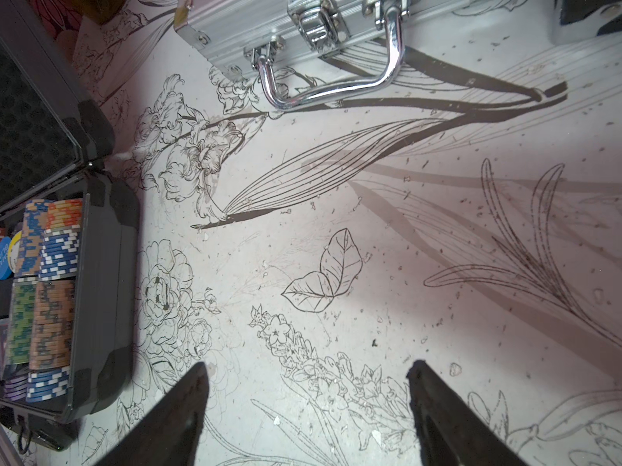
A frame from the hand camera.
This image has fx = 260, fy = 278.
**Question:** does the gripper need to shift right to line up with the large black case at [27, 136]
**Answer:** No

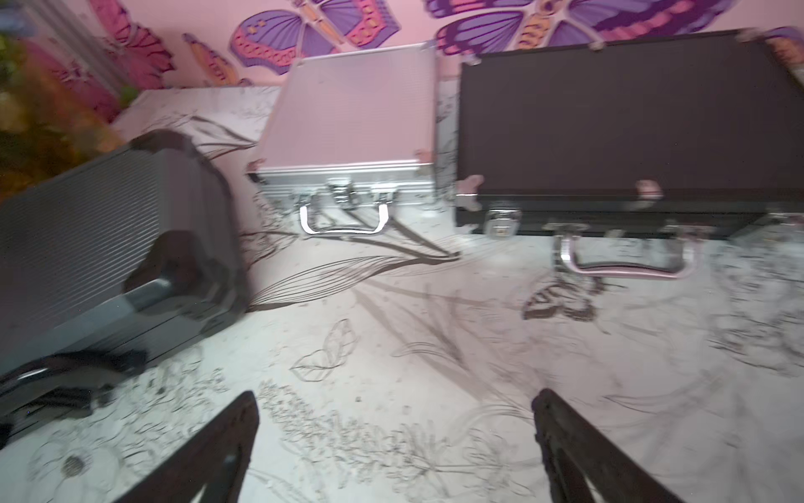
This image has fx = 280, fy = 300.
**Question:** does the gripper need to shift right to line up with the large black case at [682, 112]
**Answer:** Yes

